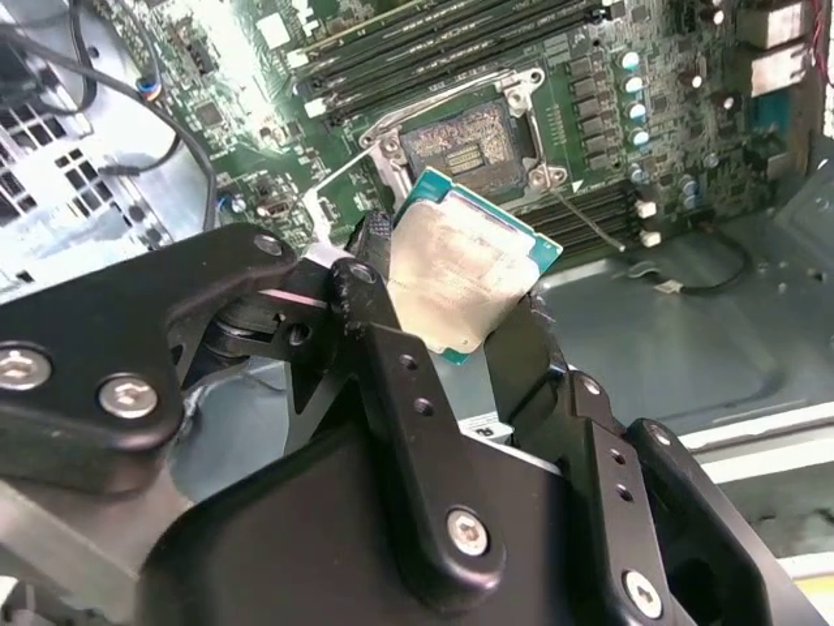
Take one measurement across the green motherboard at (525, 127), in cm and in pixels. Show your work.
True span ≈ 31.7 cm
Edge pixels: (189, 127), (792, 127)
Apparent span = 792 − 189 = 603 px
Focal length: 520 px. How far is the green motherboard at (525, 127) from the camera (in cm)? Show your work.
Distance = focal length × true span ÷ apparent span = 520 × 31.7 ÷ 603 = 27.3 cm
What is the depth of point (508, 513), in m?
0.08
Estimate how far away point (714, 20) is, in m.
0.24
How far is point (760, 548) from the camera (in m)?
0.09
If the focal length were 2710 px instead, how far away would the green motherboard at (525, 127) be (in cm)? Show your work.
Distance = focal length × true span ÷ apparent span = 2710 × 31.7 ÷ 603 = 142.5 cm
